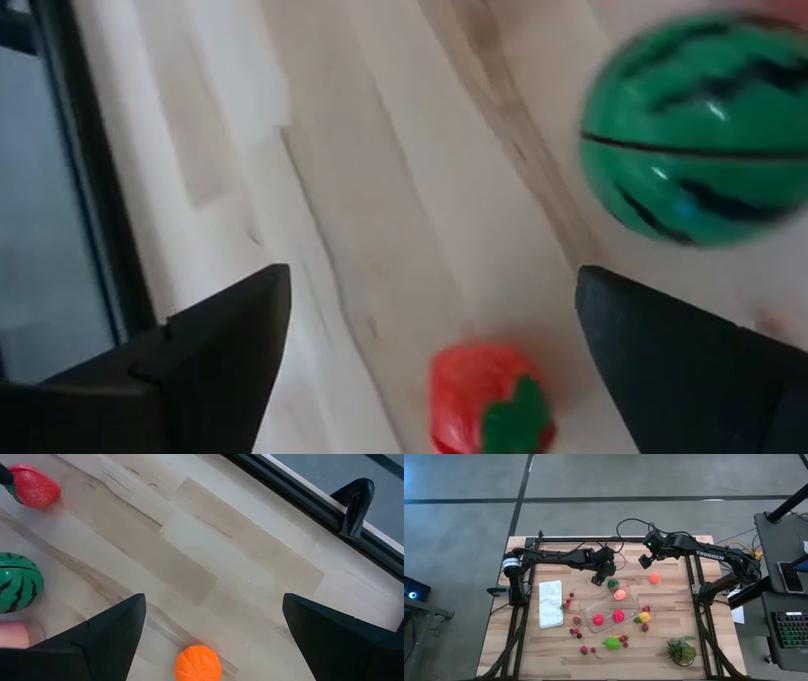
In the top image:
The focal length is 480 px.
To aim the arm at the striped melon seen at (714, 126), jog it 0.06 meters right and 0.03 meters up.
